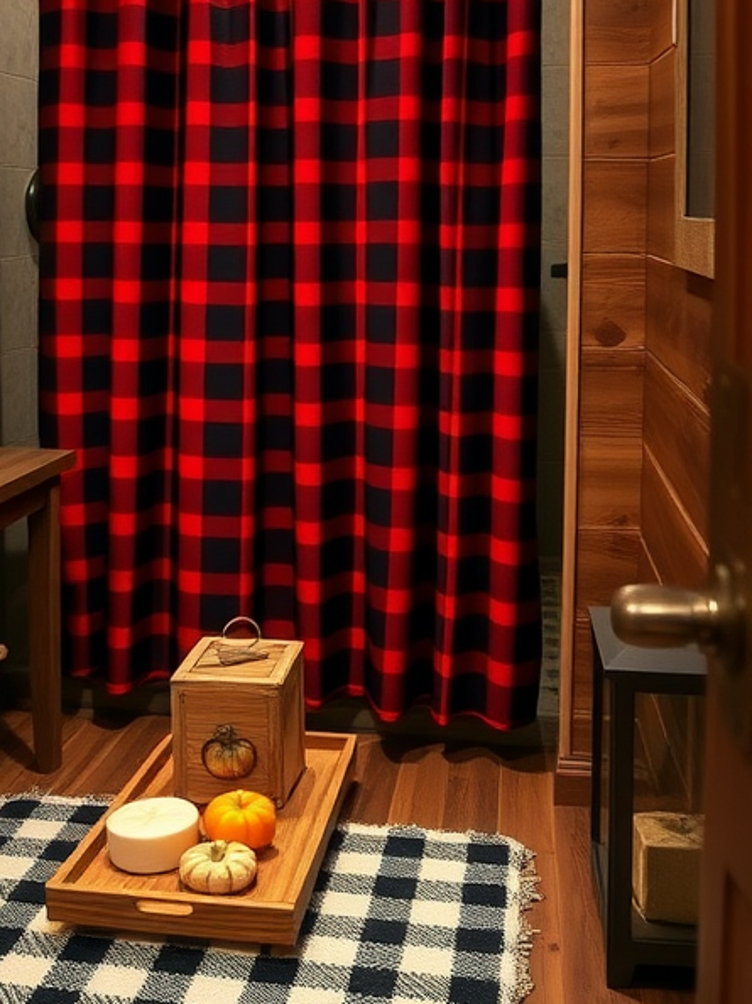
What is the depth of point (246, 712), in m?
2.186
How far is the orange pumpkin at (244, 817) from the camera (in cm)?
205.7
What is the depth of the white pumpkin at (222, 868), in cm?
197.2
